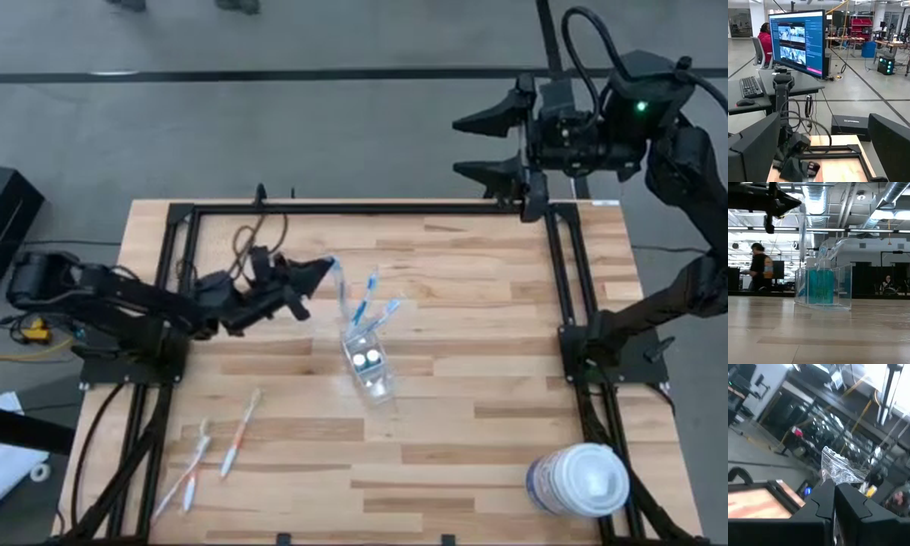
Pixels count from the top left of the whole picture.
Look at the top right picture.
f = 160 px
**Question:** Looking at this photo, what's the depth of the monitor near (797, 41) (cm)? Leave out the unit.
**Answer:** 118.2

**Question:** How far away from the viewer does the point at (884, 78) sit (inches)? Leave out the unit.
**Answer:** 182.5

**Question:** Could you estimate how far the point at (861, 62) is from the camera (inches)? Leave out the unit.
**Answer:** 239.5

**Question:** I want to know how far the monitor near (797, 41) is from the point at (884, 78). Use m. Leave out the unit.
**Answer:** 3.960

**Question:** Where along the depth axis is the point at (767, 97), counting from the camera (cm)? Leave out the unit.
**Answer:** 124.4

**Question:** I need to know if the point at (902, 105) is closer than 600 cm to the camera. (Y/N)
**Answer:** Y

